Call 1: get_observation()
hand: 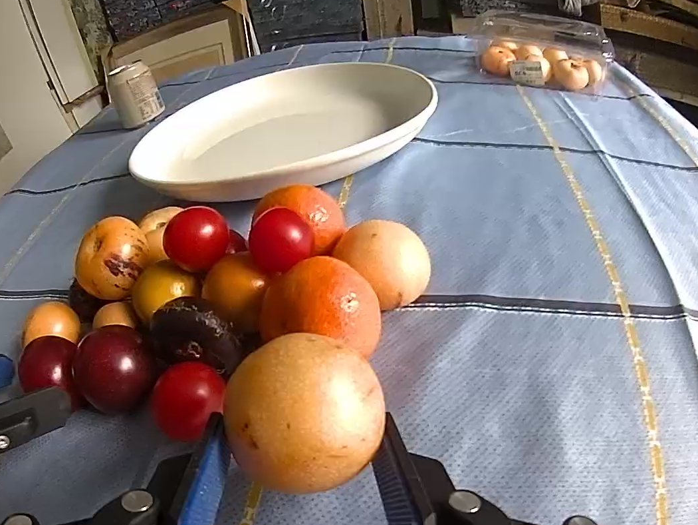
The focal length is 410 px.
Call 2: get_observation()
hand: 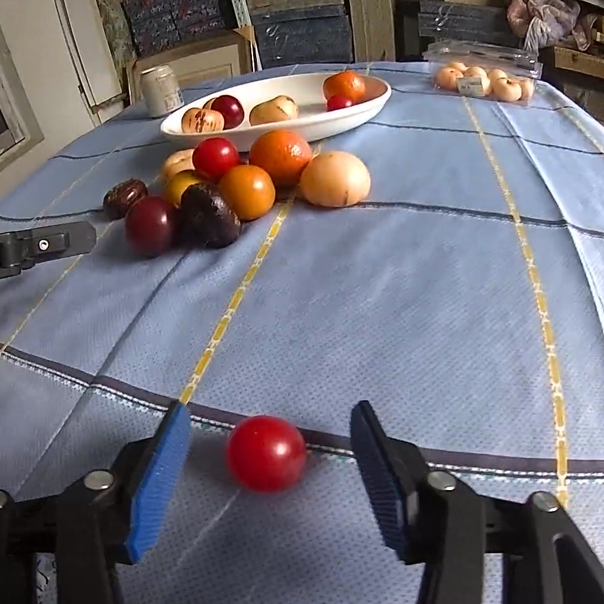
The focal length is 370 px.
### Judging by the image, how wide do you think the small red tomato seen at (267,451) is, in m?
0.026 metres.

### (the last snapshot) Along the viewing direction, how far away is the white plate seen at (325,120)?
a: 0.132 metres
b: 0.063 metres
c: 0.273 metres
c

